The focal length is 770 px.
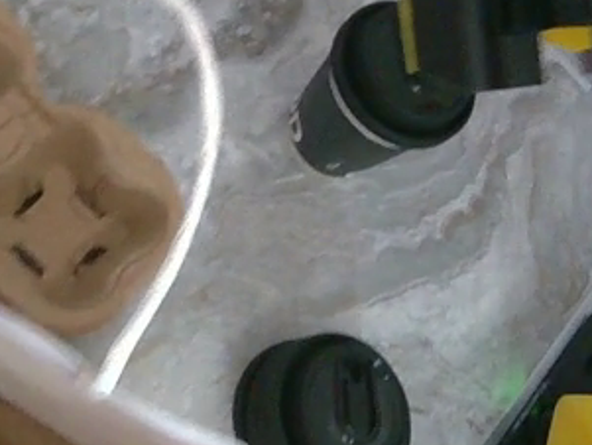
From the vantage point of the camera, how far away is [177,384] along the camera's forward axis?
454mm

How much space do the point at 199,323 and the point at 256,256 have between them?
0.188 ft

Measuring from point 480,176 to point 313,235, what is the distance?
14.8 centimetres

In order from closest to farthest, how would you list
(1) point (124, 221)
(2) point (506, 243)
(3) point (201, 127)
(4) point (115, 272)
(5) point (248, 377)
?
(4) point (115, 272) → (1) point (124, 221) → (5) point (248, 377) → (3) point (201, 127) → (2) point (506, 243)

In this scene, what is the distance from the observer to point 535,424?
527mm

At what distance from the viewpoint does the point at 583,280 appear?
0.592 m

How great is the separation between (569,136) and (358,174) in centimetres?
19.6

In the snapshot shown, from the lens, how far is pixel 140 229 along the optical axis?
1.367 ft

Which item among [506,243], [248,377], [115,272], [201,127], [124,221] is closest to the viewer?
[115,272]

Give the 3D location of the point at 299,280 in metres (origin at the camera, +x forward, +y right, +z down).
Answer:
(0.502, 0.002, 0.036)

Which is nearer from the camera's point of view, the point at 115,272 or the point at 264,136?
the point at 115,272

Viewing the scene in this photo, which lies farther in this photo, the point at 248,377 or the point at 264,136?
the point at 264,136

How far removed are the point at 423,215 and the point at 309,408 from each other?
187 millimetres

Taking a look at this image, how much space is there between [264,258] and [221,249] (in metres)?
0.029

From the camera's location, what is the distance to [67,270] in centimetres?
41.4

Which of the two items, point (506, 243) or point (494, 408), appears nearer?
point (494, 408)

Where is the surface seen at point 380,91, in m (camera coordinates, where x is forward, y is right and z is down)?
(0.416, 0.045, -0.071)

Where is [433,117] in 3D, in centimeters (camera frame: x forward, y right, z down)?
(42.6, 7.4, -5.8)

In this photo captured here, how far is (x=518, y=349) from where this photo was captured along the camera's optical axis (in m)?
0.553

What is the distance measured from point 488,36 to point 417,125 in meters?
0.134

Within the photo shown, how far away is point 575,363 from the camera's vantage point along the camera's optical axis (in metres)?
0.559

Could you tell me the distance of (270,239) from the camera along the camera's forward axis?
50.1 centimetres

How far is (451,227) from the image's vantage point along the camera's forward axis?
21.97 inches
